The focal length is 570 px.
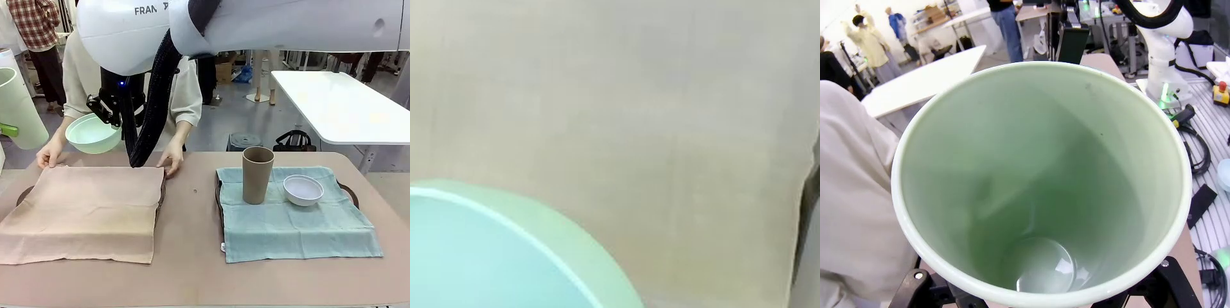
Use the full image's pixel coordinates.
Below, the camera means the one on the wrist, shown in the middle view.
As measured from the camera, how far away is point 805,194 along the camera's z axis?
0.380 m

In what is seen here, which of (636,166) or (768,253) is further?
(636,166)

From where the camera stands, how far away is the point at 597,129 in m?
0.437

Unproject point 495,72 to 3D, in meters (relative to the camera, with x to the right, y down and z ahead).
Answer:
(-0.098, -0.067, 0.462)

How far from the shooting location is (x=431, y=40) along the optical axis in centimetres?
47.9

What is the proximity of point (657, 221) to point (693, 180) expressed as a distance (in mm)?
41

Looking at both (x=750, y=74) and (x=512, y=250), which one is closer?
(x=512, y=250)

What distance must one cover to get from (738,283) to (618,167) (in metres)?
0.125

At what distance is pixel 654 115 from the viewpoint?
423 millimetres

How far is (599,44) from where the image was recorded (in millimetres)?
436

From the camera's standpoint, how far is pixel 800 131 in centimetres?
39.0

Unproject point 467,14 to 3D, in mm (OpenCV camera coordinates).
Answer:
(-126, -119, 468)

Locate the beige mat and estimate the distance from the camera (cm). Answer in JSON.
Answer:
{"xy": [593, 90], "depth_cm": 43.8}

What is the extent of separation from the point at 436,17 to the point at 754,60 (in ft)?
0.894

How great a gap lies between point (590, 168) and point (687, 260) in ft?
0.334

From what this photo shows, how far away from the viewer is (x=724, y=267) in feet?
1.323

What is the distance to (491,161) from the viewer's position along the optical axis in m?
0.464

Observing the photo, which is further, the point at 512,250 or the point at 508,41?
the point at 508,41
